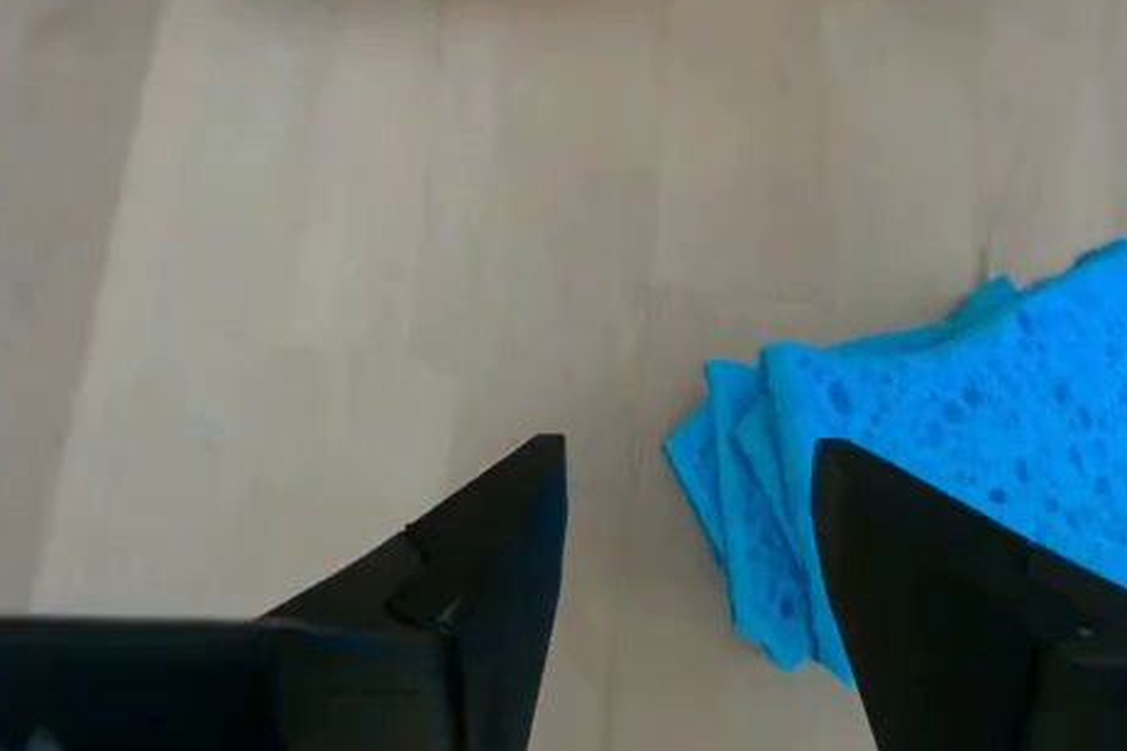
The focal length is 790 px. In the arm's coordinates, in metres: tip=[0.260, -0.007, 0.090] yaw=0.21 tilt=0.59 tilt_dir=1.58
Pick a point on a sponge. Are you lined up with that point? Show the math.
Sponge: pixel (1015, 441)
Where the gripper would land: (592, 501)
Offset right in the picture ≈ 0.068 m
Offset up in the picture ≈ 0.007 m
Picture right, in the arm's axes = (cos(yaw), sin(yaw)) = (cos(0.21), sin(0.21)) = (0.978, 0.208)
Picture up, in the arm's axes = (-sin(yaw), cos(yaw)) = (-0.208, 0.978)
Move = offset right × picture right + offset up × picture up = 0.068 × (0.978, 0.208) + 0.007 × (-0.208, 0.978) = (0.065, 0.021) m
New position = tip + move = (0.260, -0.007) + (0.065, 0.021) = (0.325, 0.014) m
Distance to move = √(0.065² + 0.021²) = 0.068 m
Lined up (within 0.02 m)? 0.068 ≥ 0.02, so no
